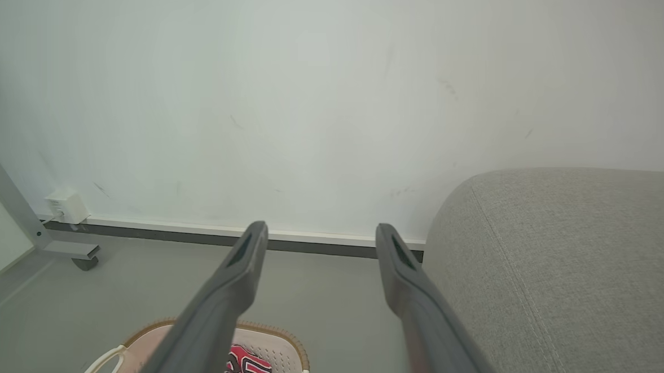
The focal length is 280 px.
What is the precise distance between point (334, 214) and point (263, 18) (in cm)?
42.5

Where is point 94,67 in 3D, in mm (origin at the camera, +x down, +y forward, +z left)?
(-261, 594, 520)

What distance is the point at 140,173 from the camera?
2.352 ft

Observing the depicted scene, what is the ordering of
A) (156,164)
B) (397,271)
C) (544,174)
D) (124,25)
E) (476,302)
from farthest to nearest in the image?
(156,164) → (124,25) → (544,174) → (476,302) → (397,271)

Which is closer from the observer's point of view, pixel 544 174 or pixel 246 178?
pixel 544 174

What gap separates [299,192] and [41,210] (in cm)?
91.9

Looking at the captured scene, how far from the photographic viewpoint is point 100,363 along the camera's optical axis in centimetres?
34.3

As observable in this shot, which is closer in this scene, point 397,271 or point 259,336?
point 397,271

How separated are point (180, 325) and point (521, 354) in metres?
0.26

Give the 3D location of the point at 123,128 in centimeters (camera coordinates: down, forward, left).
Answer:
(-14.2, 65.8, 50.5)

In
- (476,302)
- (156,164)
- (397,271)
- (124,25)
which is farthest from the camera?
(156,164)

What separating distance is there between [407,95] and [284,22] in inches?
9.94

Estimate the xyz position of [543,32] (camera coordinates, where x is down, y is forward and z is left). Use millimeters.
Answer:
(-242, 447, -332)

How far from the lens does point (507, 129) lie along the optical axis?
1.721ft

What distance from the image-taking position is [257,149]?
2.062 feet

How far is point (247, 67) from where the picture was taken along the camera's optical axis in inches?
21.52

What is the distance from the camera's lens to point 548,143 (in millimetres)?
524

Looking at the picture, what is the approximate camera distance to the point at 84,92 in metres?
0.63

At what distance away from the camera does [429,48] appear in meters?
0.48

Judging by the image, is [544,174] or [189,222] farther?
[189,222]

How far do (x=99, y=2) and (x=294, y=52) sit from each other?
0.40 meters

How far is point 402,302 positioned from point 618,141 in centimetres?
66.7

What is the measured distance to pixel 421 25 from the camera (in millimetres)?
470
